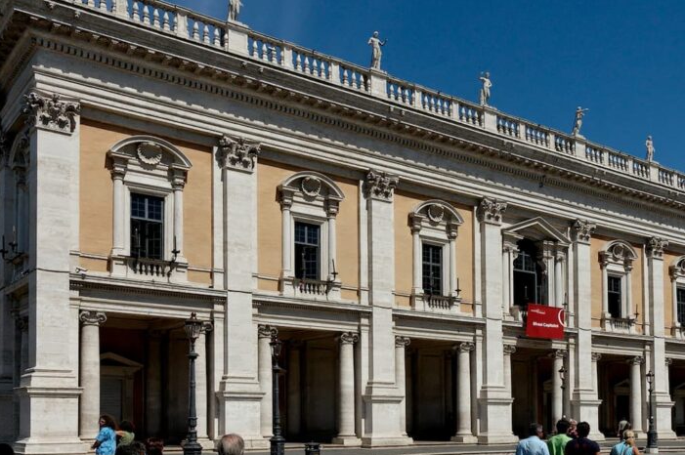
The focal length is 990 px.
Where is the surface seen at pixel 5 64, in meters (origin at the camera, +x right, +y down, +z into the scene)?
(-9.60, -4.64, 28.98)

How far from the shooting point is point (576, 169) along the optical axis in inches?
1574

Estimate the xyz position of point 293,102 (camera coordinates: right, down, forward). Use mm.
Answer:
(-1539, -3979, 31604)

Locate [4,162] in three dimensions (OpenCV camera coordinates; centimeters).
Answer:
(-996, -192, 2996)

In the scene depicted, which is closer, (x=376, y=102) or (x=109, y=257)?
(x=109, y=257)

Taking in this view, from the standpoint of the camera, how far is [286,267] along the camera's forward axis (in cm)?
3116

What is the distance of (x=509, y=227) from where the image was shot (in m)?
37.7

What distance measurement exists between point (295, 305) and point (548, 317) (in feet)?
38.6

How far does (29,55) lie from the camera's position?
27483 millimetres

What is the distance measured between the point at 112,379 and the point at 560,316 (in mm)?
17349

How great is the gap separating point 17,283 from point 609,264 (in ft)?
80.6

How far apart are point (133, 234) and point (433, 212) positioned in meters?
11.7

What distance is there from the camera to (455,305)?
35632 millimetres

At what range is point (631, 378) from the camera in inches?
1668

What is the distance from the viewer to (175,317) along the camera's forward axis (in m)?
28.7

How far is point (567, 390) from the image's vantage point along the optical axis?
39.0 metres

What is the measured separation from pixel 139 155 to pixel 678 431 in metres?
31.0

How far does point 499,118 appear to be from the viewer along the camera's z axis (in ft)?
126

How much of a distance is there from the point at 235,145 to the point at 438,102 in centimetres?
920
